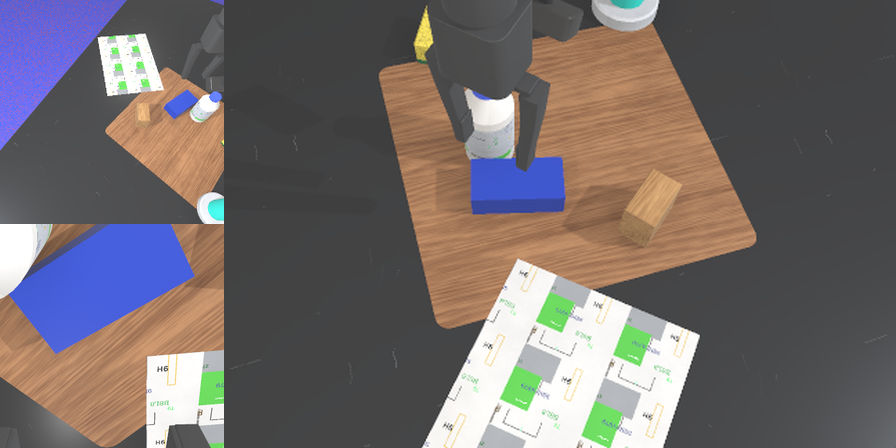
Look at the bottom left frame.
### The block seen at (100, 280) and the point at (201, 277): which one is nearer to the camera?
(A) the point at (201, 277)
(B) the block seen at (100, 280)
B

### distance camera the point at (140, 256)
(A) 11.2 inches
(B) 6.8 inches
B

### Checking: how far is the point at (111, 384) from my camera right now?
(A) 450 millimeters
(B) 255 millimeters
B

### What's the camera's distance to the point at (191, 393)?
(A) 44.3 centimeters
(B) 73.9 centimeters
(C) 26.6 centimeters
C

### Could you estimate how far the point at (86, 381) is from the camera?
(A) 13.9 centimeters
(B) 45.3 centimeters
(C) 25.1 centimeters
C

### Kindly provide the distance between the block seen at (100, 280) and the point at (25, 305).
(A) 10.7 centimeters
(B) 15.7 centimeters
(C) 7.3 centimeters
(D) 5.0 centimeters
D

